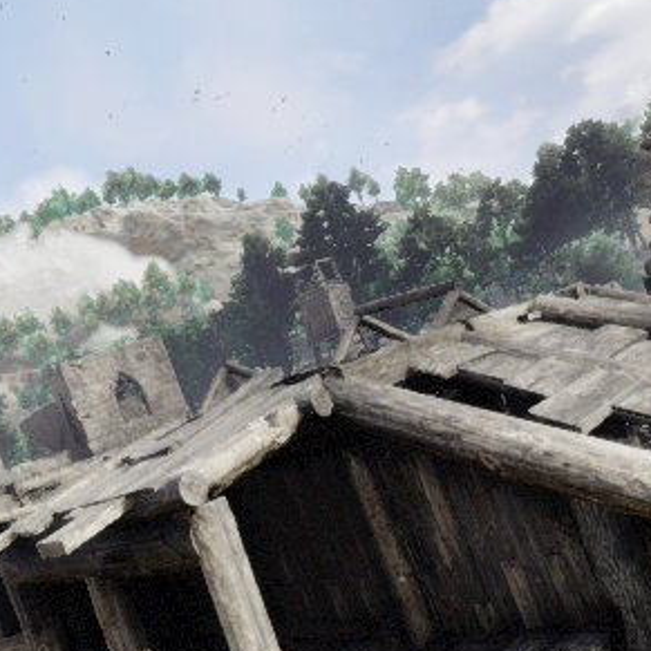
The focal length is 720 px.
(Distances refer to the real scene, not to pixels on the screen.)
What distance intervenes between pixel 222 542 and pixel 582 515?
3170mm

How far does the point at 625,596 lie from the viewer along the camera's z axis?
19.3ft

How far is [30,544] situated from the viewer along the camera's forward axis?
872cm

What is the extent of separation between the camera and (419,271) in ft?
243

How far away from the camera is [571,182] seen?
63093 mm

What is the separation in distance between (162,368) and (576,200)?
39.4m

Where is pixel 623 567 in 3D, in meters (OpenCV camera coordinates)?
(2.53, 2.08, 5.90)

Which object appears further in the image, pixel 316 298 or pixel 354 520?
pixel 316 298

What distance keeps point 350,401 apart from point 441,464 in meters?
1.17

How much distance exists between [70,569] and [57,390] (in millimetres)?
36768

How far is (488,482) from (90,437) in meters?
35.2

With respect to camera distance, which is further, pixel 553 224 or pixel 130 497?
pixel 553 224

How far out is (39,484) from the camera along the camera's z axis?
9.61 metres

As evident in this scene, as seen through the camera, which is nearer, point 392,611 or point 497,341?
point 392,611

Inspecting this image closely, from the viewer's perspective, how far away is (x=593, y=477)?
5.96 meters

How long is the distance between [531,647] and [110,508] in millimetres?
4058

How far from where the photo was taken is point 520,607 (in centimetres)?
670

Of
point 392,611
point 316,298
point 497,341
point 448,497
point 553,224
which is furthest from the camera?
point 553,224

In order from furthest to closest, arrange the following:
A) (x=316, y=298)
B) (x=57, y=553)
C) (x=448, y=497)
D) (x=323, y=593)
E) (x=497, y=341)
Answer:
(x=316, y=298) → (x=497, y=341) → (x=323, y=593) → (x=448, y=497) → (x=57, y=553)

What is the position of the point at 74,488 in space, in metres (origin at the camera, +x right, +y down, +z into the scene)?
(-2.95, 1.95, 8.10)

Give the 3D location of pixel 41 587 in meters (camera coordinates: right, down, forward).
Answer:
(-3.85, 3.56, 9.10)

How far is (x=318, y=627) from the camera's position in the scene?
8.44 metres

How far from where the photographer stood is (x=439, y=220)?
74859 millimetres
